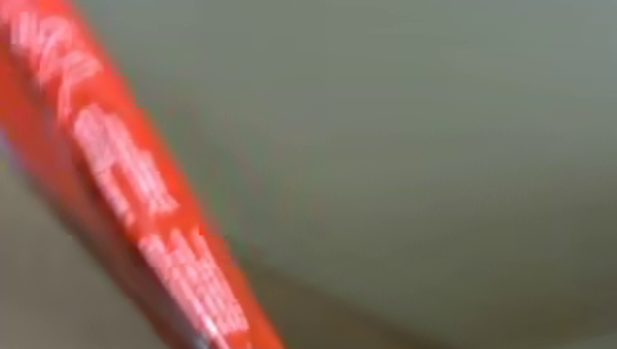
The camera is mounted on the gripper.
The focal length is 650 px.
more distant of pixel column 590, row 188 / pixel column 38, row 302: Pixel column 590, row 188.
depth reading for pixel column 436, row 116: 44.8 centimeters.
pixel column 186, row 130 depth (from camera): 46.0 centimeters.
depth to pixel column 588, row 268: 62.7 centimeters.
